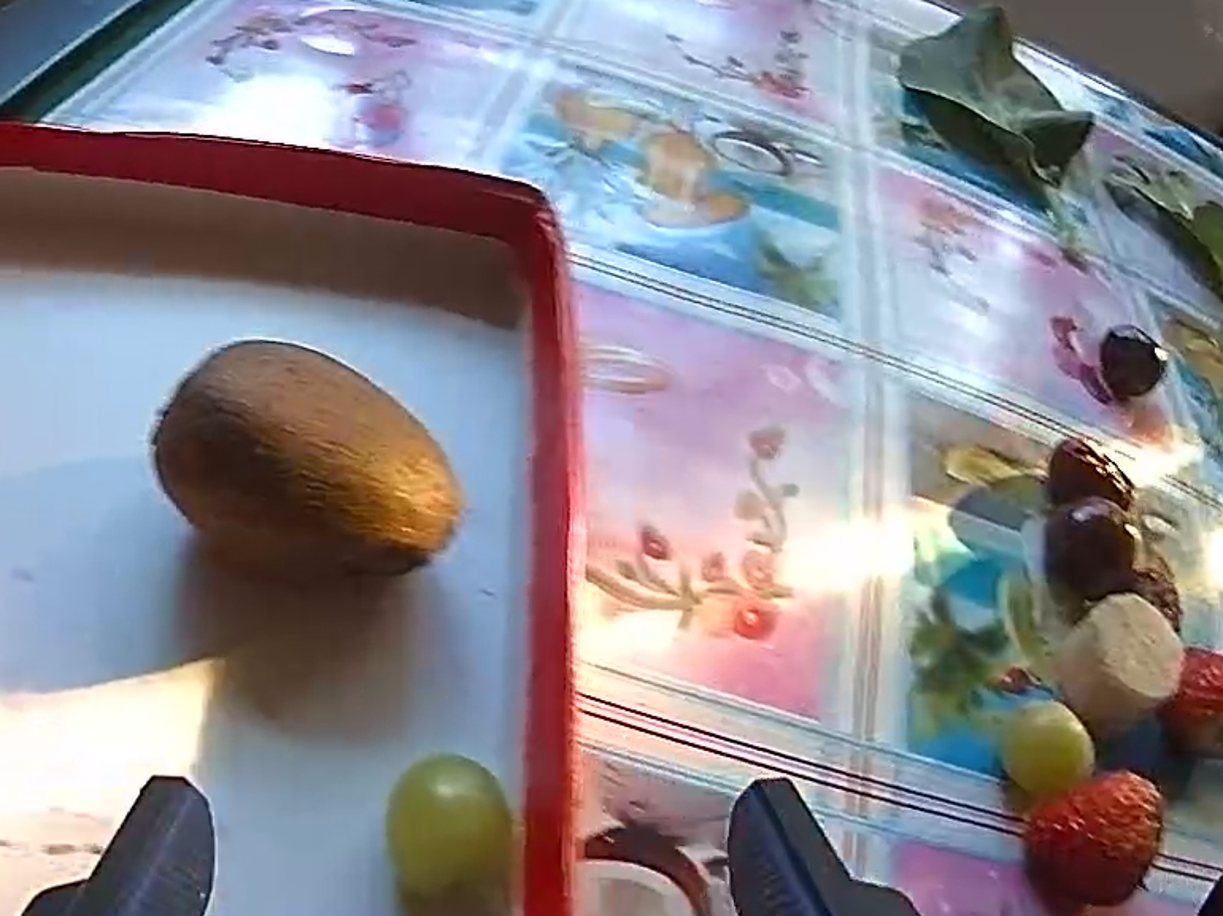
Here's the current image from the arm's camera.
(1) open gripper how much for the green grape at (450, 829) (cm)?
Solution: 2.1 centimeters
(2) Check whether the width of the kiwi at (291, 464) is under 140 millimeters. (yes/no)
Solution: yes
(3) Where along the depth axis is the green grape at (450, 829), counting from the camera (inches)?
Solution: 6.3 inches
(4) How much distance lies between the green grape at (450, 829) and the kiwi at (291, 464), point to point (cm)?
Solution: 7.1 centimeters
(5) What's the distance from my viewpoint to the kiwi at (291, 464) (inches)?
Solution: 7.0 inches
